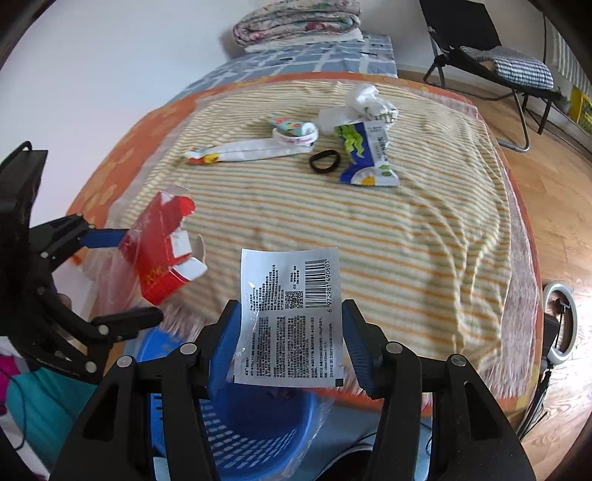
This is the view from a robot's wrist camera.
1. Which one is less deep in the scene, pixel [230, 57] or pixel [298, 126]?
pixel [298, 126]
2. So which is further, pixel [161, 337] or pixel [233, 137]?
pixel [233, 137]
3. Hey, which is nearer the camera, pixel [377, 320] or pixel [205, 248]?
pixel [377, 320]
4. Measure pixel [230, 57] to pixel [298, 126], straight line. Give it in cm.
138.3
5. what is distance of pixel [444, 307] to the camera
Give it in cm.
15.4
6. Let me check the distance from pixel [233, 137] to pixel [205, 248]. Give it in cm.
20.1
